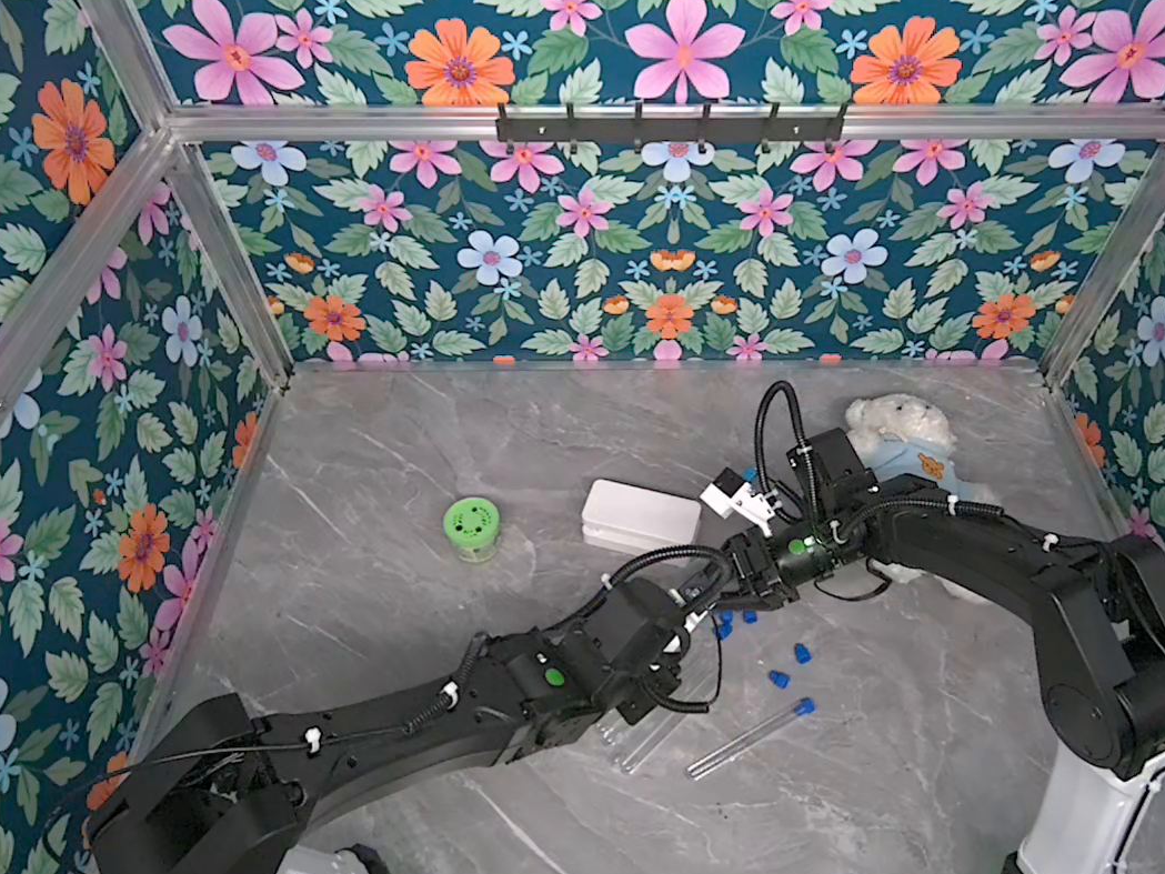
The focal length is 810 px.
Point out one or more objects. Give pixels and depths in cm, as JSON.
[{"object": "black hook rail", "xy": [638, 126], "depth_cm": 93.8}, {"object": "green lidded small jar", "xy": [471, 524], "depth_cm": 99.3}]
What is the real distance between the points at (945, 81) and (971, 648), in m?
0.654
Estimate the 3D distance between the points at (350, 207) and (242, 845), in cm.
83.1
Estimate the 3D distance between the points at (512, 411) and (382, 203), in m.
0.327
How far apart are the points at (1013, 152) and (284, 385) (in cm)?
105.9
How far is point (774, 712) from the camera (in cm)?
88.4
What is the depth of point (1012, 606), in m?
0.564
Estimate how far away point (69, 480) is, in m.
0.830
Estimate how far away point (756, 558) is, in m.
0.788
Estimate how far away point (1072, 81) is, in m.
0.933
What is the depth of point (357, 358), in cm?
126.1
